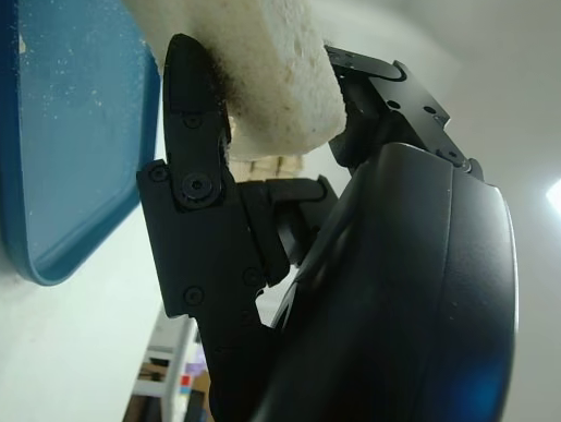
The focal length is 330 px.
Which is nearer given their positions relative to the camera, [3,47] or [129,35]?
[3,47]

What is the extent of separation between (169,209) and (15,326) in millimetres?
165

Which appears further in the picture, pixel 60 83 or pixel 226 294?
pixel 60 83

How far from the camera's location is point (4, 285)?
16.0 cm

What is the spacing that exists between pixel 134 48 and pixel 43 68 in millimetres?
110

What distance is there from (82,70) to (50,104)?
33mm

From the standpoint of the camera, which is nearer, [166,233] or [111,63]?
[166,233]

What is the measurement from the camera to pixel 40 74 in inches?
5.99

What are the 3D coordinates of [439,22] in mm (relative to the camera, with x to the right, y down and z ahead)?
(1639, -1942, 3386)

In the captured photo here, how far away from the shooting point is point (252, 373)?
70 mm

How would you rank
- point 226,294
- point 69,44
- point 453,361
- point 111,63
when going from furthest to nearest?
point 111,63 → point 69,44 → point 226,294 → point 453,361

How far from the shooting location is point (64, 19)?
159 mm

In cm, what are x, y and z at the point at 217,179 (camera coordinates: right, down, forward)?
(-1.5, -0.8, 8.0)

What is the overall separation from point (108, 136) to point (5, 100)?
10.9 cm

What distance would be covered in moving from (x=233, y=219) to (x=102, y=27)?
0.187m

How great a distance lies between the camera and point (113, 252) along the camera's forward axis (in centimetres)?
29.9

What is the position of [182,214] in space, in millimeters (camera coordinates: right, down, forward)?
(-23, 1, 77)

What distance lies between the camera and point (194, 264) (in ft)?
0.246

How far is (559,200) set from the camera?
7.629 ft

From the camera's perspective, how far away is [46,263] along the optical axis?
0.188m

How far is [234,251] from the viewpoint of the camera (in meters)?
0.077

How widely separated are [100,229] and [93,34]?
134 mm

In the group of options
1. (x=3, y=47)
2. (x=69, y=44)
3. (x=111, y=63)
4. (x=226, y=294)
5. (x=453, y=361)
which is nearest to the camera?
(x=453, y=361)
